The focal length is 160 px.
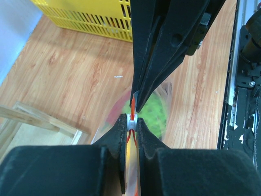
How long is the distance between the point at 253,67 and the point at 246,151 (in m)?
0.216

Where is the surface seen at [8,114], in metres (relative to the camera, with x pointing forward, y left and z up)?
(0.298, 0.236, -0.028)

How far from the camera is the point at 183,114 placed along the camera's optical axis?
0.411 m

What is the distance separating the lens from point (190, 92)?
0.427 metres

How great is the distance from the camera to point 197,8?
94 millimetres

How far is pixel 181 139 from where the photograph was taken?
0.389m

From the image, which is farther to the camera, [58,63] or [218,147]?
[58,63]

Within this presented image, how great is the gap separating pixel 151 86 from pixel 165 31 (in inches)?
2.06

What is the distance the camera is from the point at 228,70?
16.97 inches

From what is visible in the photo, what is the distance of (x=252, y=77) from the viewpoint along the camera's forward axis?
40.5cm

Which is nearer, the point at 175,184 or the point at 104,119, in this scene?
the point at 175,184

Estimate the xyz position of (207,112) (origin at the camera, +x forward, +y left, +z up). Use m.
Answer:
(0.402, -0.189, -0.032)

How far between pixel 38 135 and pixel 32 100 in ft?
0.403

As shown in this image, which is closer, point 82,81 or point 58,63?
point 82,81

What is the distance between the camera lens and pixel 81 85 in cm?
49.4

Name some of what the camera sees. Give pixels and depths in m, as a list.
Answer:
- orange-red zipper (133, 107): 0.155 m

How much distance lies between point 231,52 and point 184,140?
287mm

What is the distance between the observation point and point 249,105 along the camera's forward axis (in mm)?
389
